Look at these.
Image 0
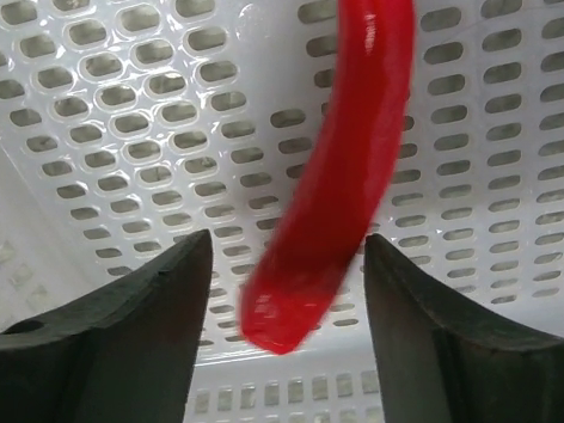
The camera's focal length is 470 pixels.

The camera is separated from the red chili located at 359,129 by 12.2 cm.
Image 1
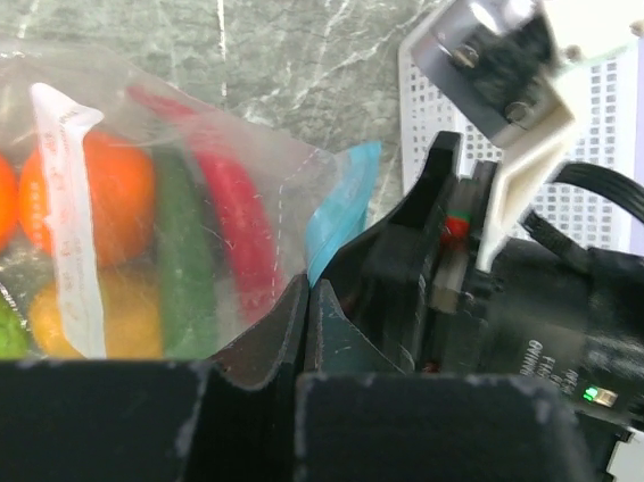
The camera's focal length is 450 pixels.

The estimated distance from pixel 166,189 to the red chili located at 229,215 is 5.2 cm.
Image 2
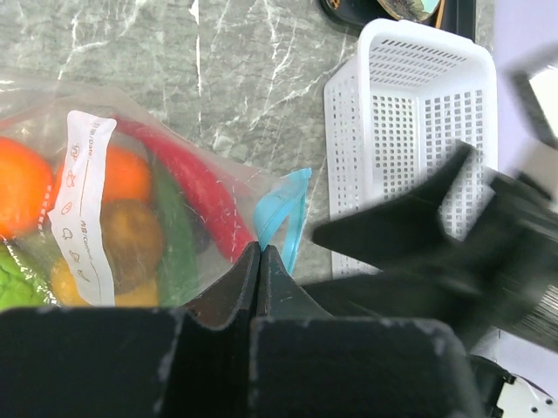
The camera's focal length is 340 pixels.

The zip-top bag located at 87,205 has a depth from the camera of 21.2 cm.
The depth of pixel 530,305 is 12.5 cm.
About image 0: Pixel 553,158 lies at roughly 14.3 cm from the camera.
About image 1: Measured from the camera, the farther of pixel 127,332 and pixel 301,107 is pixel 301,107.
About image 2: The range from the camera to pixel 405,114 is 51.6 cm.
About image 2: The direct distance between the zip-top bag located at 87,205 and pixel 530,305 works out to 23.3 cm.
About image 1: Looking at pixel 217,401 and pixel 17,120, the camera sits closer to pixel 217,401.
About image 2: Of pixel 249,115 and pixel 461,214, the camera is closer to pixel 249,115.
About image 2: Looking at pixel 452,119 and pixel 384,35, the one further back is pixel 452,119.
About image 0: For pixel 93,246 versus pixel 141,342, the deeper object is pixel 93,246.
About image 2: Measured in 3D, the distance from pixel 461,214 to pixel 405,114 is 17.1 cm.
